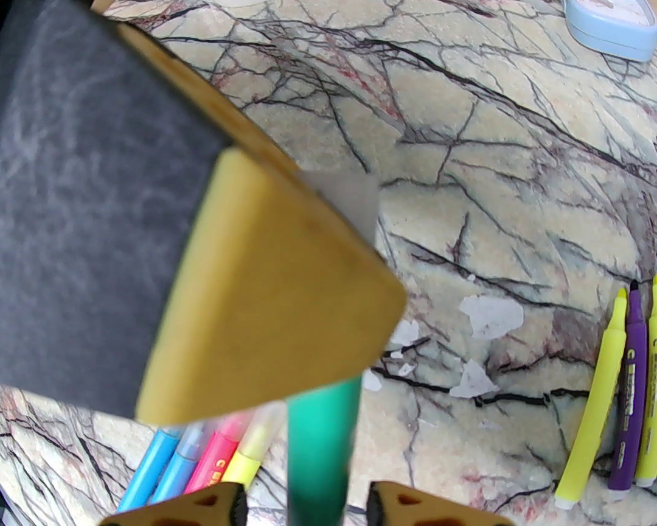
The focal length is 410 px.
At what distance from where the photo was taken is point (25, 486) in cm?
22.5

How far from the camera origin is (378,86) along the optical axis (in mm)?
272

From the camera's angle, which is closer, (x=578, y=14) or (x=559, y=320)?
(x=559, y=320)

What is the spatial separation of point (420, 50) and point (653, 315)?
0.247 metres

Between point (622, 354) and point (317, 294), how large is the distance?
0.203 metres

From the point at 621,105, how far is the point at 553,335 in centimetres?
19.2

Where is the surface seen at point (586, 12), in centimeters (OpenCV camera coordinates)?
(20.5, -19.4, 21.7)

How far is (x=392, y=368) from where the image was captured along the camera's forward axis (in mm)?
208

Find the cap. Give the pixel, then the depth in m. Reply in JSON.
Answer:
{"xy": [351, 201], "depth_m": 0.071}

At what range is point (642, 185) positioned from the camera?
206 millimetres

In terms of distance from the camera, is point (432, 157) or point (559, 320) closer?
point (559, 320)

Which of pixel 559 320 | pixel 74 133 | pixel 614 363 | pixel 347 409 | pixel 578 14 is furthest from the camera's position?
pixel 578 14

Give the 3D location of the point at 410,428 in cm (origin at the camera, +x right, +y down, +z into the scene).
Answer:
(4.3, 8.5, 19.6)

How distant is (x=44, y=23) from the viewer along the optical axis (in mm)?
31

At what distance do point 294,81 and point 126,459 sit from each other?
0.970 feet

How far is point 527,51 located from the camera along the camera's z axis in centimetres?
25.8

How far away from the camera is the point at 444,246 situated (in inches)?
8.80

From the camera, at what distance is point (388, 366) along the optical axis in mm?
209
